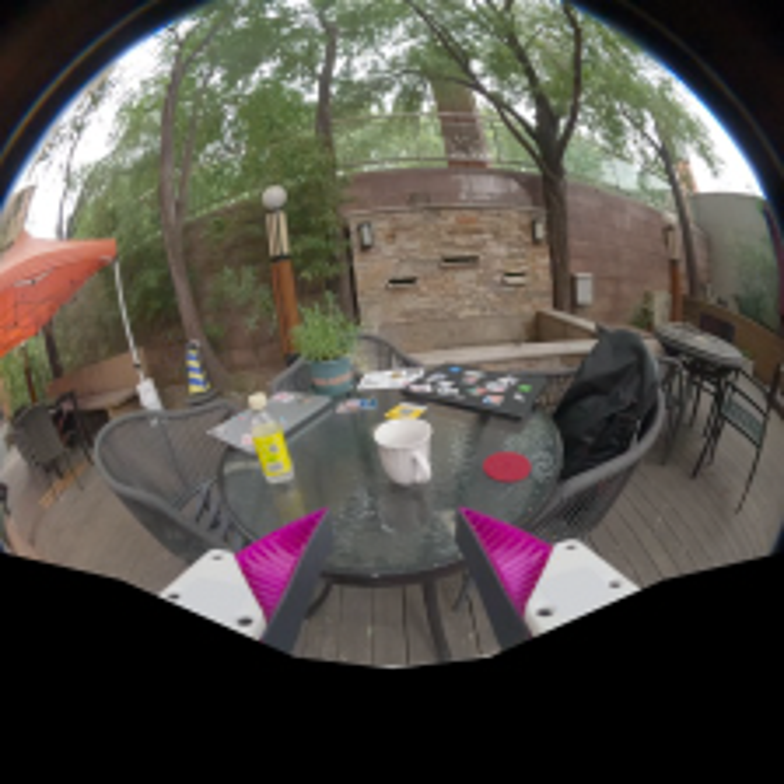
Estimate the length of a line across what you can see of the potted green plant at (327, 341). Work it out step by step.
True size ≈ 26.2 cm
Edge pixels: (312, 311), (349, 386)
Size in pixels = √((349 - 312)² + (386 - 311)²) = 84 px
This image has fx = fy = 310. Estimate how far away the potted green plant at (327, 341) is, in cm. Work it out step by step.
Depth = focal length · true size / size in pixels = 310 · 26.2 / 84 = 96.7 cm
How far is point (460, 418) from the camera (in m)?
0.717
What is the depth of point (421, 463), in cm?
48.2
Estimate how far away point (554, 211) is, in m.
3.119
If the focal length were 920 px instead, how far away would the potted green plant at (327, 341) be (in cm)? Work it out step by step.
Depth = focal length · true size / size in pixels = 920 · 26.2 / 84 = 287.0 cm
